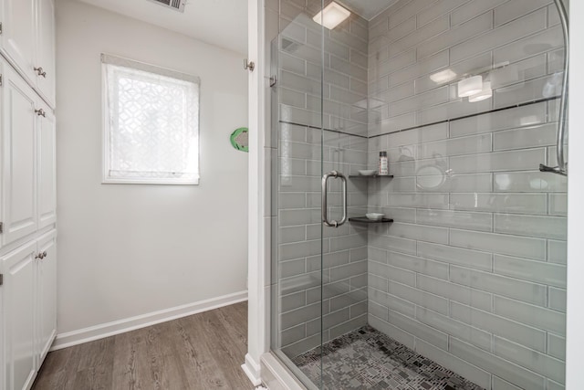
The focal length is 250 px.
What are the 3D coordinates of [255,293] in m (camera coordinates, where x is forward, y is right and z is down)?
(1.59, -0.23, 0.62)

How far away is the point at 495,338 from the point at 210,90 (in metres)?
2.89

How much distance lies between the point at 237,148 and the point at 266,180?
1223mm

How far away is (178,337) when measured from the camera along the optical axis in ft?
6.59

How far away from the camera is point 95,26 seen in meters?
2.00

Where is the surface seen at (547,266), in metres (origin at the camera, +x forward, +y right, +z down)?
(1.19, 1.21, 0.34)

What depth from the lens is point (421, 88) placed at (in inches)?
69.2

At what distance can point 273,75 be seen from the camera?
1.57 metres

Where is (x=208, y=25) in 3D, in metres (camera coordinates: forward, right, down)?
(2.23, -0.74, -1.50)

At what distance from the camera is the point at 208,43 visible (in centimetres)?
249

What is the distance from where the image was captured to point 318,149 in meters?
1.58

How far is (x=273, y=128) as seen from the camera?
1598 millimetres

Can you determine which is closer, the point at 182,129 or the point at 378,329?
the point at 378,329

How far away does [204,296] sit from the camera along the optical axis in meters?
2.50

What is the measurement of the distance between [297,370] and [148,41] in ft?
9.14

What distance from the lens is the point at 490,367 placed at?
1399 mm

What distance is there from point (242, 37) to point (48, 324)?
272 centimetres

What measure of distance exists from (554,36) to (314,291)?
1800 mm

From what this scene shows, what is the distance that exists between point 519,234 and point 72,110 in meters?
3.05

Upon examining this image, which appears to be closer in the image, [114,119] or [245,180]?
[114,119]

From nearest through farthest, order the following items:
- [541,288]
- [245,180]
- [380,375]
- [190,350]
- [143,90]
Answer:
1. [541,288]
2. [380,375]
3. [190,350]
4. [143,90]
5. [245,180]

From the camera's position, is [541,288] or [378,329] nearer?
[541,288]

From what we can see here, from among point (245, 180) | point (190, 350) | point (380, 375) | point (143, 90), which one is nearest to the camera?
point (380, 375)
